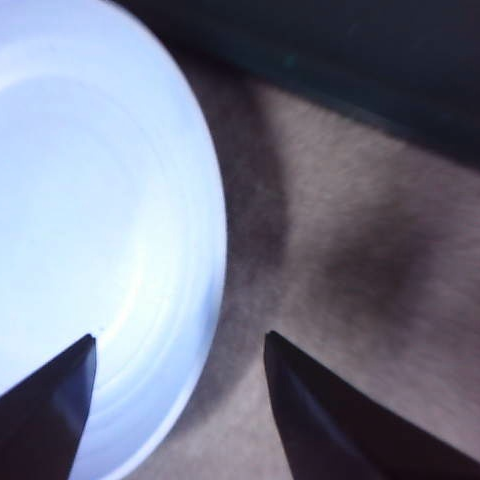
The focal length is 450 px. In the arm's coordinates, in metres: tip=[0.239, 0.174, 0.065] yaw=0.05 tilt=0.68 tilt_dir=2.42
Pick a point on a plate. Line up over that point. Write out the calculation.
Plate: pixel (40, 199)
Going straight down, the gripper lands at: (212, 338)
Offset right in the image ≈ -0.086 m
Offset up in the image ≈ 0.051 m
Image right, in the arm's axes = (cos(yaw), sin(yaw)) = (cos(0.05), sin(0.05)) = (0.999, 0.050)
Image up, in the arm's axes = (-sin(yaw), cos(yaw)) = (-0.050, 0.999)
Move = offset right × image right + offset up × image up = -0.086 × (0.999, 0.050) + 0.051 × (-0.050, 0.999) = (-0.088, 0.047) m
Goal = tip + move = (0.239, 0.174) + (-0.088, 0.047) = (0.151, 0.221) m
Distance to move = √((-0.088)² + 0.047²) = 0.100 m
Lined up to begin with (within 0.02 m)? 0.100 ≥ 0.02, so no
